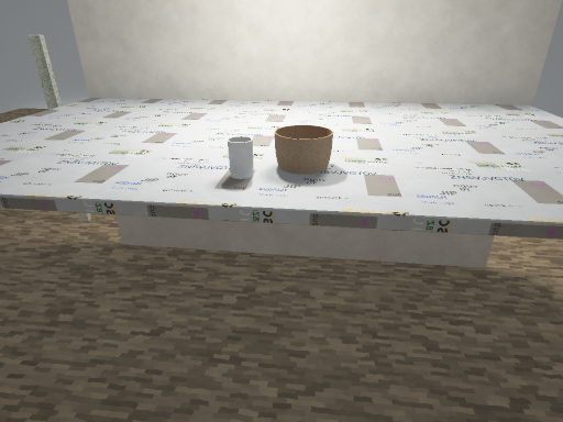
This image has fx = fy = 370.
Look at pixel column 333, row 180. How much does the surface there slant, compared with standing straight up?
90 degrees

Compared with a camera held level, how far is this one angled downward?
26 degrees

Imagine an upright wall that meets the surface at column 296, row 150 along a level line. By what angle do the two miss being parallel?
2 degrees

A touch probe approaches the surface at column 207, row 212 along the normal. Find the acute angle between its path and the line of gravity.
90 degrees

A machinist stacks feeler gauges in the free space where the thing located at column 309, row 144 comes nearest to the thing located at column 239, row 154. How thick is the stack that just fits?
54 millimeters

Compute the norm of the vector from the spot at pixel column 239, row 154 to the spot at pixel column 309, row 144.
142 millimeters

